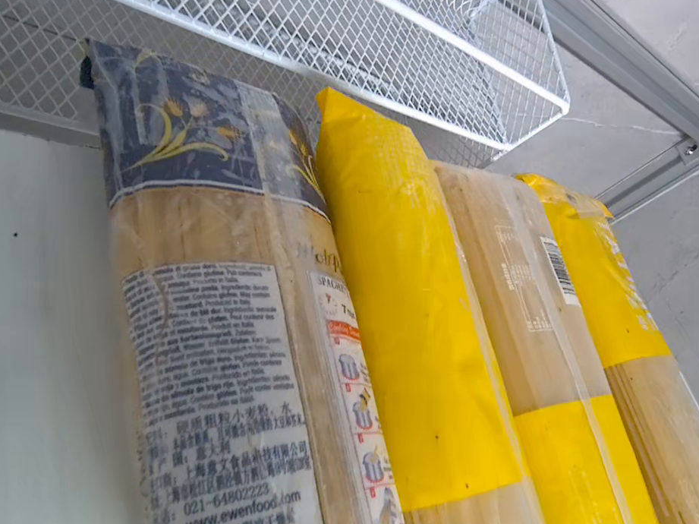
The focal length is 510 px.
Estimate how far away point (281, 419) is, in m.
0.135
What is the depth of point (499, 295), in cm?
24.0
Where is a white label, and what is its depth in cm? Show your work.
Location: (228, 484)
Opposite edges: (142, 476), (309, 448)
Apparent size = sqrt((309 - 142)**2 + (476 - 448)**2) = 169 px
Actual size ~ 4.0 cm
Depth = focal length * actual size / apparent size = 510 * 4.0 / 169 = 12.1 cm
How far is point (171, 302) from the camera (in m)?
0.134
